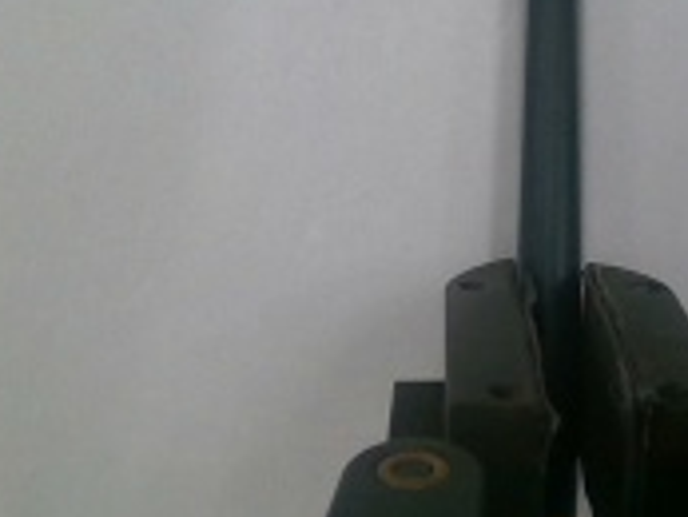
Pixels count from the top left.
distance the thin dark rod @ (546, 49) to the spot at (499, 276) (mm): 31
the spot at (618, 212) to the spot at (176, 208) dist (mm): 57
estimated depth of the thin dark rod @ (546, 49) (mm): 109
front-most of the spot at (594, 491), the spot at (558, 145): spot at (594, 491)
